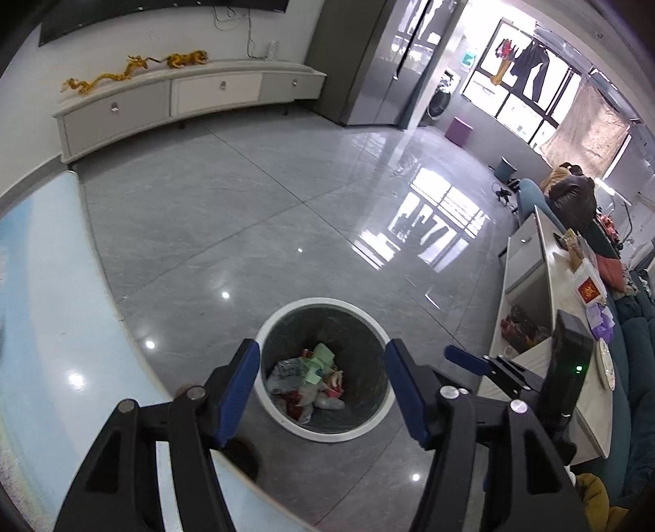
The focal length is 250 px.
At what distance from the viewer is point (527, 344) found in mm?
688

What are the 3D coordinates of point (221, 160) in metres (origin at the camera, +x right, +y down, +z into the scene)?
(-0.512, -0.523, 1.090)

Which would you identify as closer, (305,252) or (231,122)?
(305,252)

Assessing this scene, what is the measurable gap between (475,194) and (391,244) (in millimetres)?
1461

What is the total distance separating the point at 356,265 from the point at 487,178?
8.808 ft

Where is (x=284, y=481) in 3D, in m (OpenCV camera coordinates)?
(-0.099, 0.501, 0.426)

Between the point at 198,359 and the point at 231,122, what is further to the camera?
the point at 231,122

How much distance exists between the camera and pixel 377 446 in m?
0.54

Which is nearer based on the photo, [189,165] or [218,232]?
[218,232]

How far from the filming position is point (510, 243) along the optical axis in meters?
1.18

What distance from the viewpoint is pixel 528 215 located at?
1.38 m

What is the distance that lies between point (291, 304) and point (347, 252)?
55.1 cm

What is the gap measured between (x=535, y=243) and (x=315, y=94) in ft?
5.92

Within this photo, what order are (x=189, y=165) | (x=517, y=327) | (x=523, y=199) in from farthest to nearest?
1. (x=523, y=199)
2. (x=189, y=165)
3. (x=517, y=327)

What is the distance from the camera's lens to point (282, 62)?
4.503 ft

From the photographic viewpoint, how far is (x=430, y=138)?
102.35 inches

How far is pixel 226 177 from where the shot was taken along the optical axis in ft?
3.31

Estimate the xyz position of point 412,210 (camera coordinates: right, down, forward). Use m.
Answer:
(0.464, -0.305, 1.311)

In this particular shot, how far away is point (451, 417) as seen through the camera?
6.0 cm

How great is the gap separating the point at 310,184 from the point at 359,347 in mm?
873

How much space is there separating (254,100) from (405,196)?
1.14 meters

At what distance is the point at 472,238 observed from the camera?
4.515 ft

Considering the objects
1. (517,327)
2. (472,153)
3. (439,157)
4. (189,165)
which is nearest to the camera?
(517,327)
